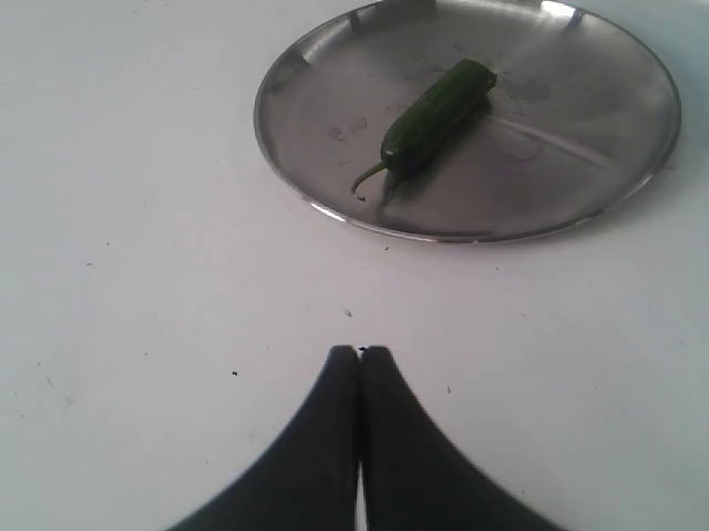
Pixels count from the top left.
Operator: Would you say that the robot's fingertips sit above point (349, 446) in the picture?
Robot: Yes.
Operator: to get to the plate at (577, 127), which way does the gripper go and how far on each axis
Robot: 13.8 cm to the right, 1.8 cm up and 24.4 cm forward to reach the plate at (577, 127).
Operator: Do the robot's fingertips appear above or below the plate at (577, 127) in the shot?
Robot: The robot's fingertips appear below the plate at (577, 127) in the shot.
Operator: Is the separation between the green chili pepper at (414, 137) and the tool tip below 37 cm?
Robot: yes
